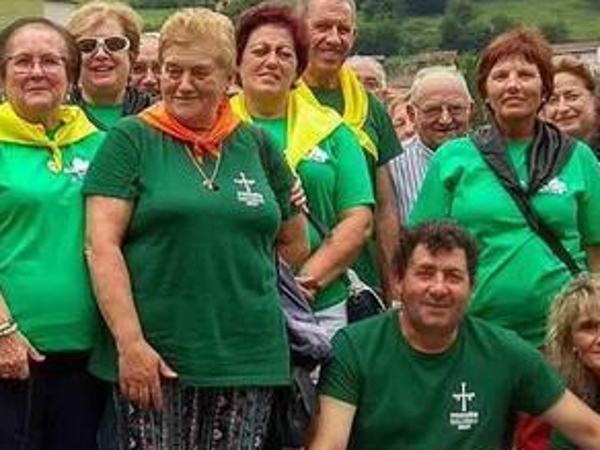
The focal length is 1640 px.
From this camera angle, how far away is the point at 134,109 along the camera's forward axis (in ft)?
21.1

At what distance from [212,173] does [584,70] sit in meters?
2.59

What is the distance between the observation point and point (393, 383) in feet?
17.4

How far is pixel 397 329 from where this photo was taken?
5.36 m

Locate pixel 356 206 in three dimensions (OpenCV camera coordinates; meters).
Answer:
(0.19, -0.06, 5.68)

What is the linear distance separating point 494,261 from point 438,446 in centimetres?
74

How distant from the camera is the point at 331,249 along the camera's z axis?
5.51m

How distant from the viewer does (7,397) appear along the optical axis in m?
4.84

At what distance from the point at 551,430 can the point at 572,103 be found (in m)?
1.73

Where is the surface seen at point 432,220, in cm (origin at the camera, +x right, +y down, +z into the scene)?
(43, -1, 549)

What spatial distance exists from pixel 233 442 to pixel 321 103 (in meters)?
1.73

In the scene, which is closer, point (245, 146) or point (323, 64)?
point (245, 146)

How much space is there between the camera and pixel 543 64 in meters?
5.90

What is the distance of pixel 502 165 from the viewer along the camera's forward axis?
5.78 meters

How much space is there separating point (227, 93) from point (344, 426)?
43.6 inches

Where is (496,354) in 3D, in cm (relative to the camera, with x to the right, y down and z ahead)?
(62, 41, 533)

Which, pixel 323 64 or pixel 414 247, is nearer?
pixel 414 247

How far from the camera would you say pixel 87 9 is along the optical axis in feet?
20.2

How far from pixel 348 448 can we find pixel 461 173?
1.07m

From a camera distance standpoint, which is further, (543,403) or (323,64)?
(323,64)

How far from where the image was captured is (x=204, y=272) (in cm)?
479
